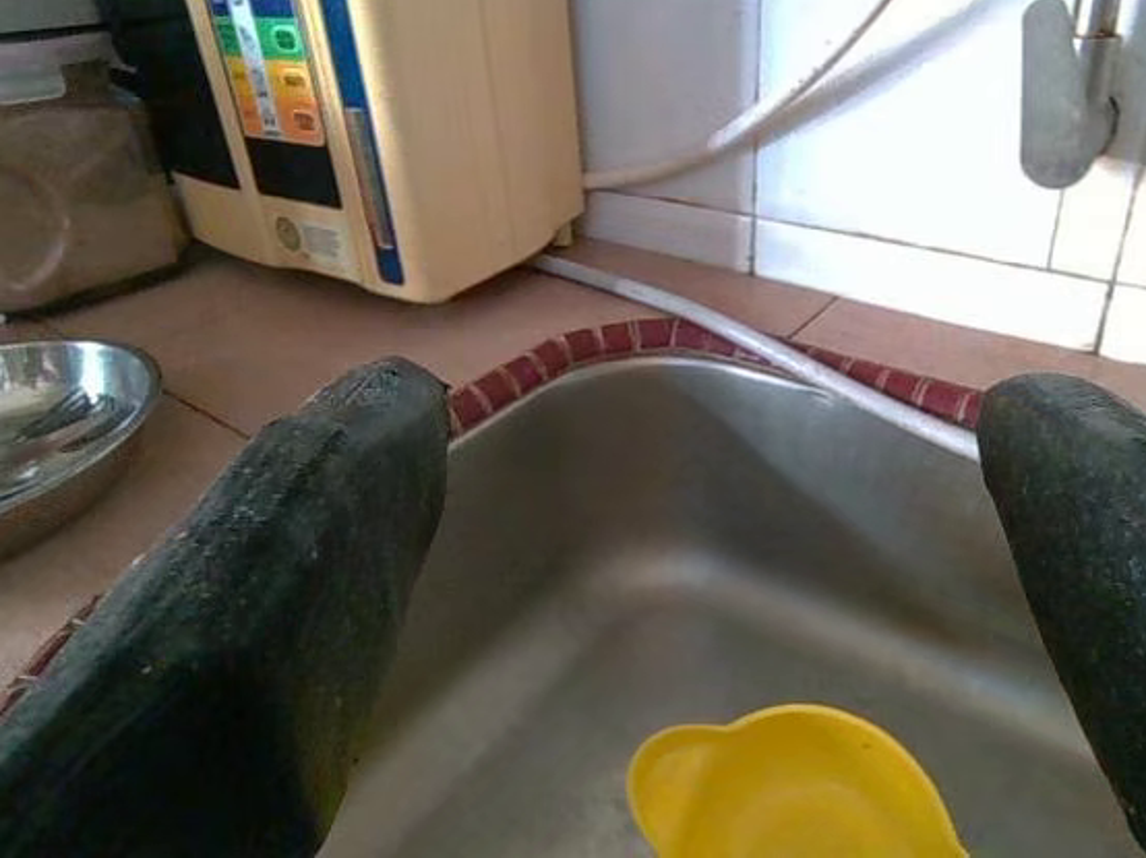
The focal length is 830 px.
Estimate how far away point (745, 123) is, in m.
0.448
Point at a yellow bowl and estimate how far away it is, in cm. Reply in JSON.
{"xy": [789, 780], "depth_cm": 33.9}
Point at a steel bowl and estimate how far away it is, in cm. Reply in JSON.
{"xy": [75, 397], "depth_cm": 35.9}
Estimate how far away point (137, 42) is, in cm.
46.7
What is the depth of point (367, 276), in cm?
43.6
